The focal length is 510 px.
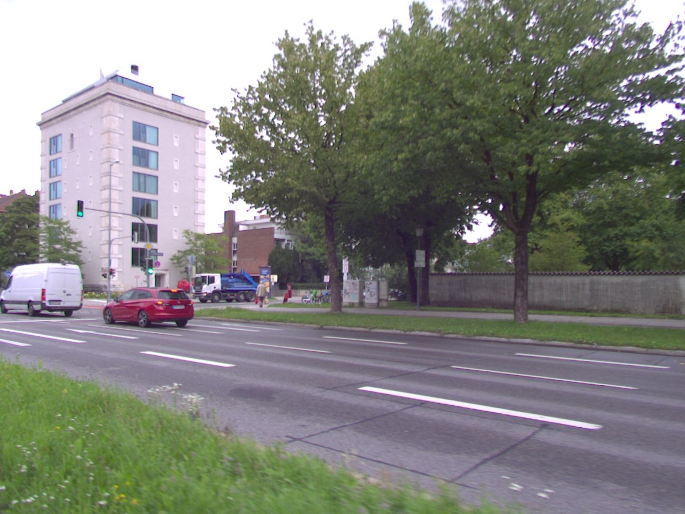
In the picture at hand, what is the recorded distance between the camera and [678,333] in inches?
597

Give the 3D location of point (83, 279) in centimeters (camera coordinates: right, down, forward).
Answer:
(-1299, 111, 2481)

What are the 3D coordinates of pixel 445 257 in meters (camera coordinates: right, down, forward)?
(8.16, 0.09, 41.28)

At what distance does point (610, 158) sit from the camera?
16.3m

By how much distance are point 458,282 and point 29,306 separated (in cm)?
2332

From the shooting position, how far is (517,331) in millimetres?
15963

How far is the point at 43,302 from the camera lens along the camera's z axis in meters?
23.5

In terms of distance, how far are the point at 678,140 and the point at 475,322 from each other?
26.8ft

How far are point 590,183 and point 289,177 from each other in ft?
37.0

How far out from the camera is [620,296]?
84.3 ft

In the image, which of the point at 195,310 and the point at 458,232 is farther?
the point at 458,232

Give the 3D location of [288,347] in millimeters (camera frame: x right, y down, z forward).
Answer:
(-1345, 2179, 12466)

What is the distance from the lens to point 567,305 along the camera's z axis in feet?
88.9

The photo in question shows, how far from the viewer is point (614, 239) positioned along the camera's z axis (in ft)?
180

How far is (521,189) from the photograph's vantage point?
18569 mm

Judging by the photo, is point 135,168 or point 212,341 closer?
point 212,341

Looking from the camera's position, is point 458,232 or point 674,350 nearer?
point 674,350

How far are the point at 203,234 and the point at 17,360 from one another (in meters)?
56.8

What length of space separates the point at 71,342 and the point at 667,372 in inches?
537

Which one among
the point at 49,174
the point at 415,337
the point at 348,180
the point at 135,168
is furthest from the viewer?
the point at 49,174

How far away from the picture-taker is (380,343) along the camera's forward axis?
14.4 meters

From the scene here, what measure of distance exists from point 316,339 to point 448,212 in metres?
14.5

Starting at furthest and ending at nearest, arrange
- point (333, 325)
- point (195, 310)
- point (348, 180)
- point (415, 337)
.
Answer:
point (348, 180) > point (333, 325) > point (195, 310) > point (415, 337)
